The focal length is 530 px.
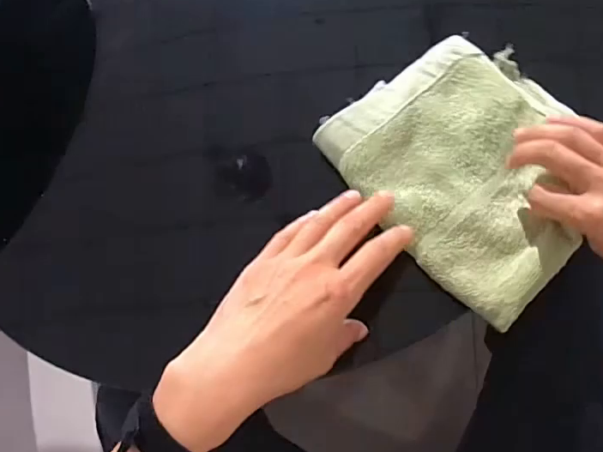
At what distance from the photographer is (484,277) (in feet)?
1.156

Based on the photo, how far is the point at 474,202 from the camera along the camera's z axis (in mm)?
374

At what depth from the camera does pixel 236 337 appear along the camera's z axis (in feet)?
0.911

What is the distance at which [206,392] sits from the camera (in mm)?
262

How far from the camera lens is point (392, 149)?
0.387 m

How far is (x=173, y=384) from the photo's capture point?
269 mm

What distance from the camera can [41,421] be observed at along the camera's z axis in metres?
0.785

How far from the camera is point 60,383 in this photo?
802 mm

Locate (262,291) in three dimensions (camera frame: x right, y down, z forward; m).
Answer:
(-0.022, 0.037, 0.296)

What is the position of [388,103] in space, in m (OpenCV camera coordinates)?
(0.065, -0.098, 0.402)

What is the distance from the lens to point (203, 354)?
0.277m
